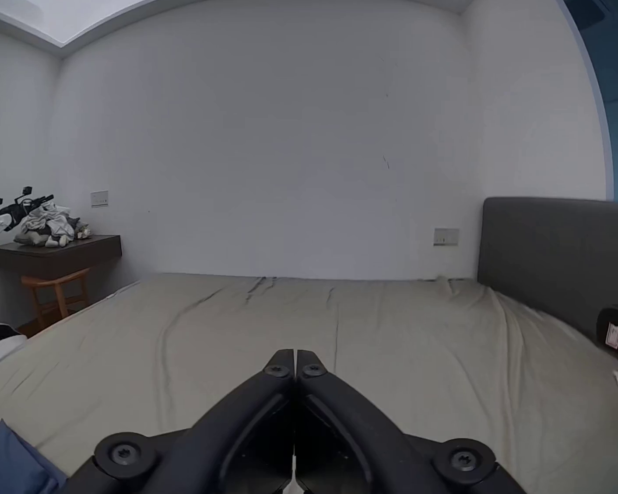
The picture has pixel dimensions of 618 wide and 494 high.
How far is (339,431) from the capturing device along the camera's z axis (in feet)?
0.197

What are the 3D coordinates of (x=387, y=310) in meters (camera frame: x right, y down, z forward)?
(0.316, 0.256, 0.953)

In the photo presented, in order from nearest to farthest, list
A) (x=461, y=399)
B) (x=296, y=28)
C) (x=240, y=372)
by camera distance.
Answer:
(x=461, y=399) < (x=240, y=372) < (x=296, y=28)

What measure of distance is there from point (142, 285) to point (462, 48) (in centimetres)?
239.7

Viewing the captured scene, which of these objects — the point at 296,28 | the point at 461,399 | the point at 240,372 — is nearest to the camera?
the point at 461,399

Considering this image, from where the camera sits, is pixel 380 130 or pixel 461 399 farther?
pixel 380 130

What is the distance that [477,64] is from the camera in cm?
106.4

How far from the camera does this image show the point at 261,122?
118.7 centimetres

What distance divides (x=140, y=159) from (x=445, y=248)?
1876mm

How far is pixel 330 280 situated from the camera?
1329 millimetres

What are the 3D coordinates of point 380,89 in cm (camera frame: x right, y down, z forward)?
(40.1, -86.1, 115.7)

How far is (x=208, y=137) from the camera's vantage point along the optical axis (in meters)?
1.193

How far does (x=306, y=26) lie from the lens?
1.076m

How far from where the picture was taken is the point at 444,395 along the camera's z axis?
1.517 feet

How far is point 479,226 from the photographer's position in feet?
4.255

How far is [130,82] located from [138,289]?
132.0 centimetres

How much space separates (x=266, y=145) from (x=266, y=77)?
1.322 feet

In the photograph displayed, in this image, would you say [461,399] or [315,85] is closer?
[461,399]

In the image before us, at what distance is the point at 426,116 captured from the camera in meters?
1.184

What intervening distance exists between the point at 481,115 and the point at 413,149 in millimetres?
577

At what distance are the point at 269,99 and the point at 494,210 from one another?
4.519 ft

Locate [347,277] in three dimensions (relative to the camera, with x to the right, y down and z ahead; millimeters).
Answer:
(209, 168, 1341)
